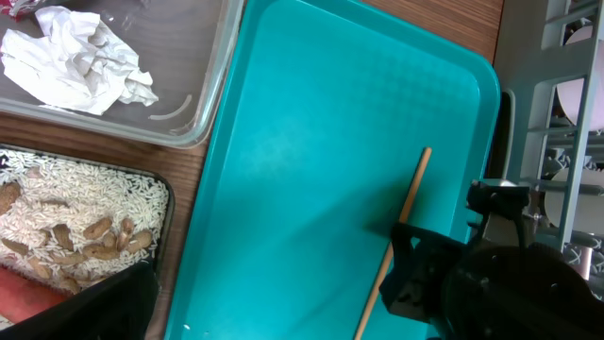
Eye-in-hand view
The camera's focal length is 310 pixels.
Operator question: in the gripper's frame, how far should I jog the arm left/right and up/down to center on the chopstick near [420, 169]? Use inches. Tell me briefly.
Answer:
Move 5.2 inches right and 3.1 inches down.
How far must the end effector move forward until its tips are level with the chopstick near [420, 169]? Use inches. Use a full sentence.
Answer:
The forward offset of the chopstick near [420, 169] from the gripper's fingertips along the approach axis is 9.4 inches.
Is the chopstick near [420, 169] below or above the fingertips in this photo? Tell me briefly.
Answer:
The chopstick near [420, 169] appears above the fingertips in the photo.
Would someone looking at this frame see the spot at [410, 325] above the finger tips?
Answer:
No.
